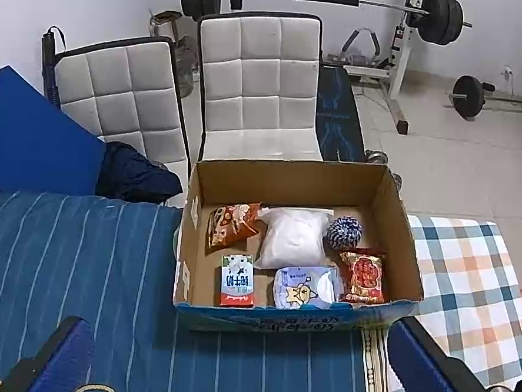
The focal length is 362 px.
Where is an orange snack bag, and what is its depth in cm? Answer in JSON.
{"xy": [230, 222], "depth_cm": 58.5}
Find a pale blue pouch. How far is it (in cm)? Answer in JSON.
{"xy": [304, 287], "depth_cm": 53.3}
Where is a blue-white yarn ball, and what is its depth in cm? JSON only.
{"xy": [343, 231], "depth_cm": 56.3}
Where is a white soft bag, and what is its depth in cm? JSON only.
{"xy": [291, 234], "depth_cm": 56.2}
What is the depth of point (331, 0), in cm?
155.2
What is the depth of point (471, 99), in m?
1.91
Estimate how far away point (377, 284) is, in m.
0.52
